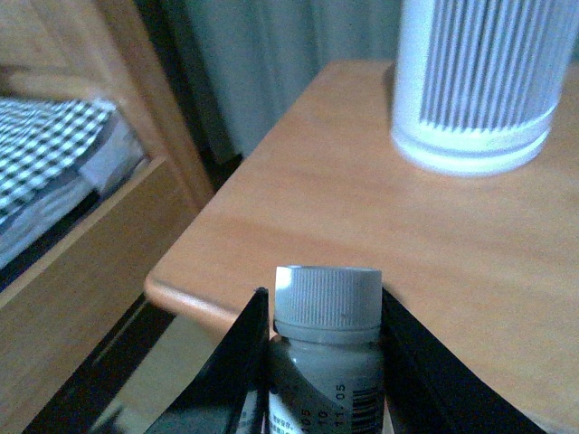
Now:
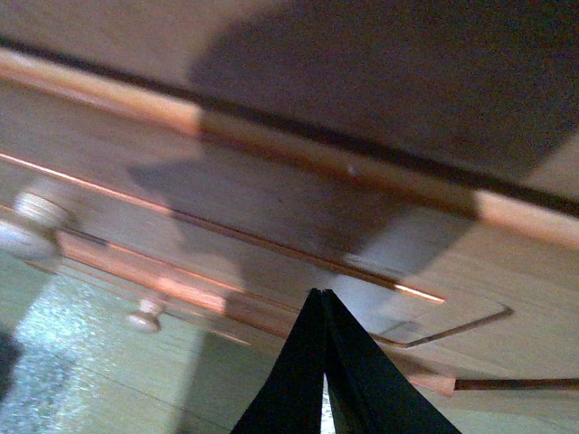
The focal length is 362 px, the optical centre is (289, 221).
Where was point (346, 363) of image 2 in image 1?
on the gripper
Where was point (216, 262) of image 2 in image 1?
out of view
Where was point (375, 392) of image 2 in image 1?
on the gripper
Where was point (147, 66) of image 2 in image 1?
out of view
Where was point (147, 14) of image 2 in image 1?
out of view
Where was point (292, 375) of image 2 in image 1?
on the gripper
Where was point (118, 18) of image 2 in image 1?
out of view
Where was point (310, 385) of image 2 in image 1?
on the gripper
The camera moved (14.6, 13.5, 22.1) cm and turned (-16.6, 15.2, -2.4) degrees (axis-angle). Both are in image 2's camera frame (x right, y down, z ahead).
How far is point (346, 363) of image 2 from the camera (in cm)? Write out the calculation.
Match in image 1: it moves with the camera, so can't triangulate
Depth ≈ 7.1 cm
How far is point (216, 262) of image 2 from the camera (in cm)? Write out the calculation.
Match in image 1: out of view, so can't triangulate
Depth ≈ 12.3 cm
